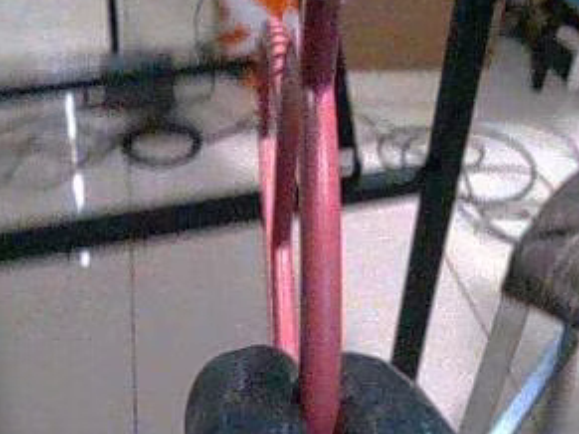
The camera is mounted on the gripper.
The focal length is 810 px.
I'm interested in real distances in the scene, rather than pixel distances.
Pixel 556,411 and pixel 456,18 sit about 66 cm from each other.
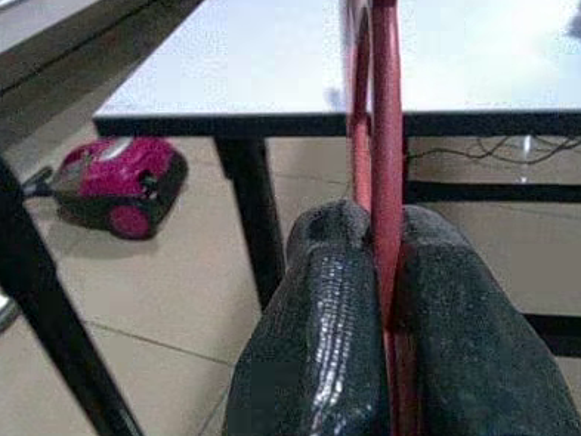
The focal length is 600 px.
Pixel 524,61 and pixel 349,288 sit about 29 cm from each other.
